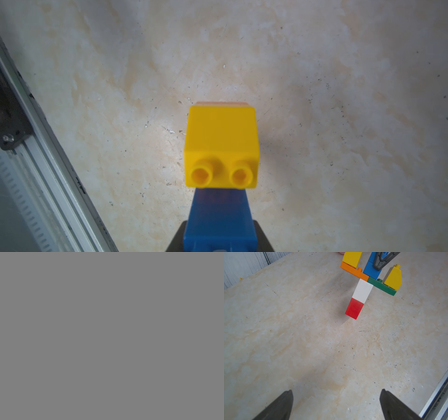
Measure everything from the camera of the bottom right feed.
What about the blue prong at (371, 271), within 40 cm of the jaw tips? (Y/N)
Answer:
Y.
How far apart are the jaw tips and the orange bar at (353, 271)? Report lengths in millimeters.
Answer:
189 mm.
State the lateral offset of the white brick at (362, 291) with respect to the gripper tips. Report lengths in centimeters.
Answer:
Right 6.8 cm.
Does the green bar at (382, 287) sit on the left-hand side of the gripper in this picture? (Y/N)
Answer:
N.
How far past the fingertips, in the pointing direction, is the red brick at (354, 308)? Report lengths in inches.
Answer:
7.3 in.
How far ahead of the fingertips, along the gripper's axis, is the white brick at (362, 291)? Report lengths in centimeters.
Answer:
17.3 cm.
